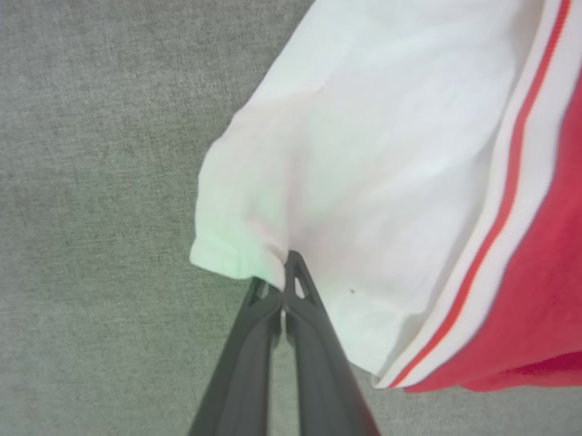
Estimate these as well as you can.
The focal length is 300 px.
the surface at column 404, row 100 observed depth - 107 millimeters.
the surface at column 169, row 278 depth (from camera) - 125 millimeters.
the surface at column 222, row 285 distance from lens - 125 millimeters.
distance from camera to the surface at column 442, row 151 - 113 millimeters.
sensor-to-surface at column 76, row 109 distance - 113 millimeters.
